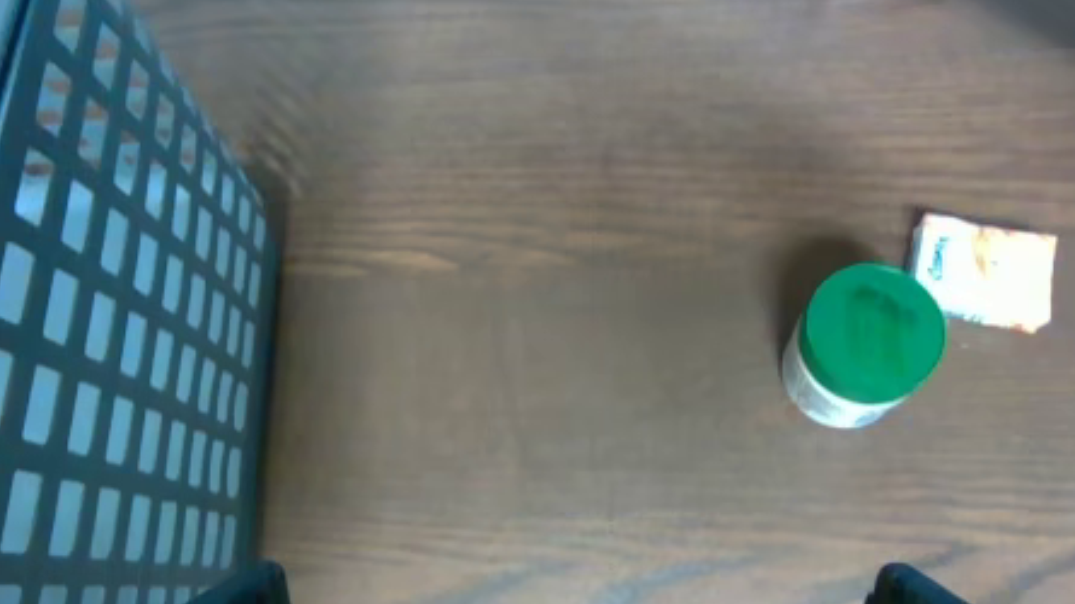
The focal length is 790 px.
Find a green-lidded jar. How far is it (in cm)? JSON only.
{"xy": [868, 339], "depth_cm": 37.1}
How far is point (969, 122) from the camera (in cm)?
49.4
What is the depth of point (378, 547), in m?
0.449
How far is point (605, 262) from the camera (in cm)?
48.9
